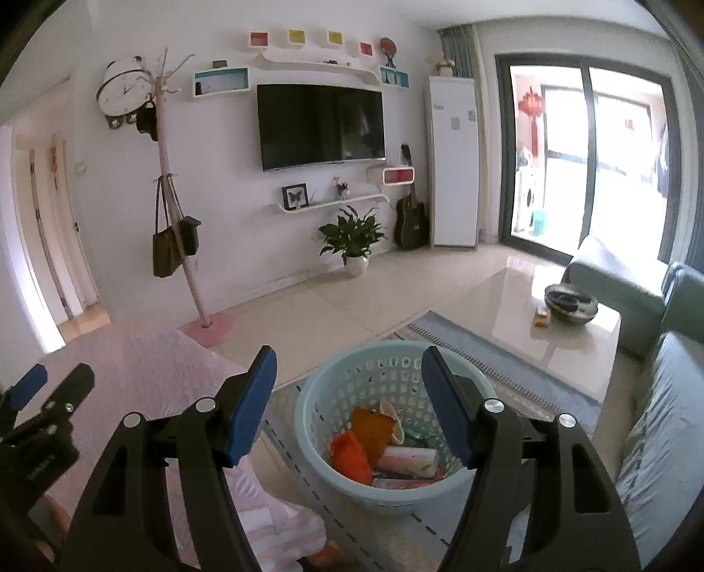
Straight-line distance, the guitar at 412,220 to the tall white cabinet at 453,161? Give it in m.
0.71 m
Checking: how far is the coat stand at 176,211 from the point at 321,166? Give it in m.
1.10 m
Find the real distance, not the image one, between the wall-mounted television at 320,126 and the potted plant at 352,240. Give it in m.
0.89 m
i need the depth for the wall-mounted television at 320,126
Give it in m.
1.70 m
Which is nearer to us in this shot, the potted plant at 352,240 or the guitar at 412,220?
The potted plant
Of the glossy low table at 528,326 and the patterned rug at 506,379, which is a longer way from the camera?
The glossy low table
